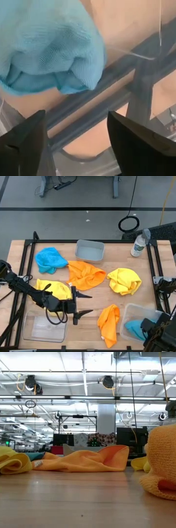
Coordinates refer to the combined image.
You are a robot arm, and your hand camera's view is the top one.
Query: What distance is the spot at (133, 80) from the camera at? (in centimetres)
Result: around 27.9 cm
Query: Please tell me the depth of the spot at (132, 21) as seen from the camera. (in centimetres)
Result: around 23.9 cm
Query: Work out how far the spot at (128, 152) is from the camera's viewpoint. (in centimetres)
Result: around 8.2 cm
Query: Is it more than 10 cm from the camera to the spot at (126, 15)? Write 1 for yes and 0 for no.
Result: 1
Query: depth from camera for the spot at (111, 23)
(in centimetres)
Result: around 22.7 cm
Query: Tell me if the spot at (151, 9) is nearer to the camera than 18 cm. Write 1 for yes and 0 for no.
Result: 0
